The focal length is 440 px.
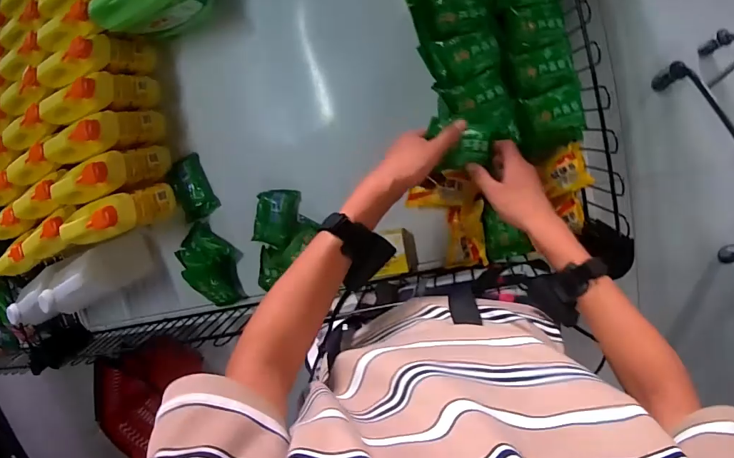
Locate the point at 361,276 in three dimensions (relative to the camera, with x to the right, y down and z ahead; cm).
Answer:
(-0.7, 5.4, 50.1)

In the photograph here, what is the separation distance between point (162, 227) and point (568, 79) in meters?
0.74

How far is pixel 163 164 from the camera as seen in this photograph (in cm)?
74.5

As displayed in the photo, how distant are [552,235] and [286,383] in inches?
12.22

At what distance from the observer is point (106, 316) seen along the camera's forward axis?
0.86 metres

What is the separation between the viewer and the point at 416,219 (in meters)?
0.72

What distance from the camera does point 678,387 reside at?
0.32 metres

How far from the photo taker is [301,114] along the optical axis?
105.7cm

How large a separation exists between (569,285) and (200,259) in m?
0.61

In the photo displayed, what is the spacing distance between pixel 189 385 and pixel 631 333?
15.89 inches

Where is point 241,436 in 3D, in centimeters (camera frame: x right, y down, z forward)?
(-9.3, 13.9, 27.1)

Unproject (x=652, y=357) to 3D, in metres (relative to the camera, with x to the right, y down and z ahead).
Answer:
(0.270, 0.125, 0.345)

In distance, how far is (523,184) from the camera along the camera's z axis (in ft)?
1.55

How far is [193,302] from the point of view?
838 mm

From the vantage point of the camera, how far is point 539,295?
1.545ft

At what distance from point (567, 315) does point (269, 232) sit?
19.52 inches

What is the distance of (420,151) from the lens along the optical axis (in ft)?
1.60

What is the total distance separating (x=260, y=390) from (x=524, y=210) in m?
0.33
